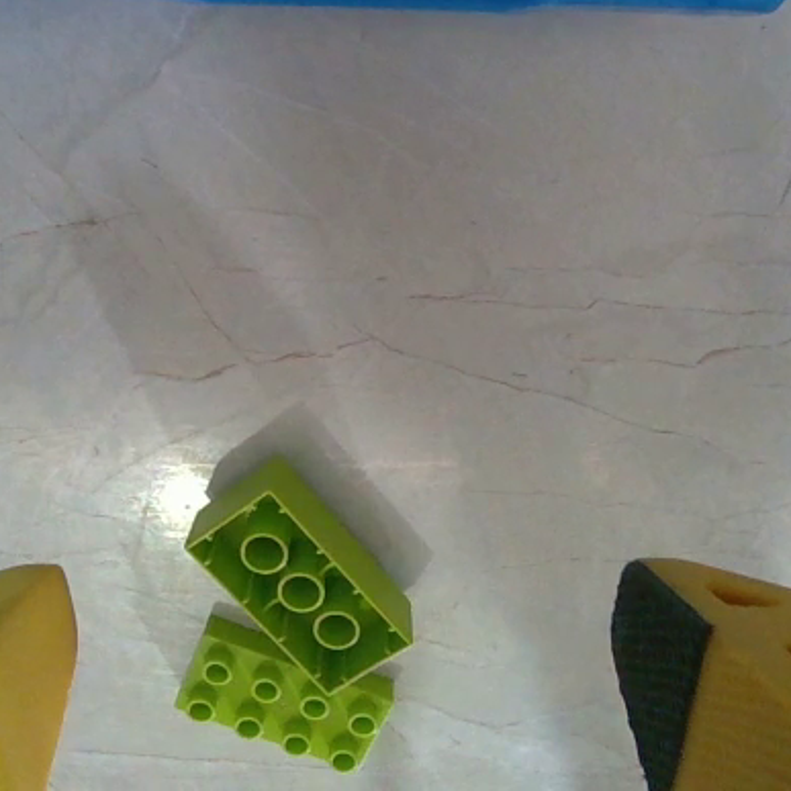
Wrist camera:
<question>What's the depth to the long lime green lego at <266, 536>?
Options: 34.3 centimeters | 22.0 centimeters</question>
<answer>22.0 centimeters</answer>
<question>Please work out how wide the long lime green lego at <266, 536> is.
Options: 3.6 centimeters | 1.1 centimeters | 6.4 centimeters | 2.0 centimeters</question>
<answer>3.6 centimeters</answer>
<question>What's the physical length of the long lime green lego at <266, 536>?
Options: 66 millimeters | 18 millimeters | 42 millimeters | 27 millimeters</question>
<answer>66 millimeters</answer>
